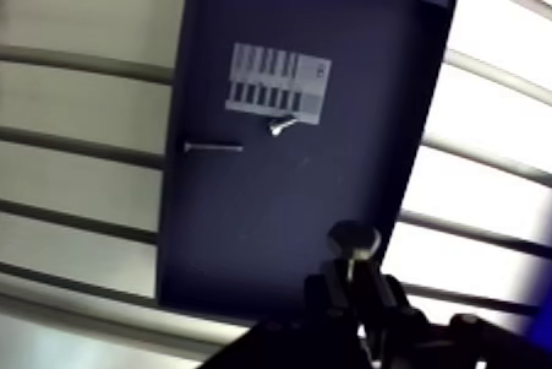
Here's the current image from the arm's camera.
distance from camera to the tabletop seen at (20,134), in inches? It's roughly 10.1 in from the lens.
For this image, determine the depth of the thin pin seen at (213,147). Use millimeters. The camera is 246 mm from the thin pin seen at (213,147).
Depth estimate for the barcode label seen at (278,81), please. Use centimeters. It's 23.5 cm away.
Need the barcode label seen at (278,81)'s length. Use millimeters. 50 mm, roughly.
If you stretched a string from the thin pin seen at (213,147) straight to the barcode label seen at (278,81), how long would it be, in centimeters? About 4.9 cm apart.
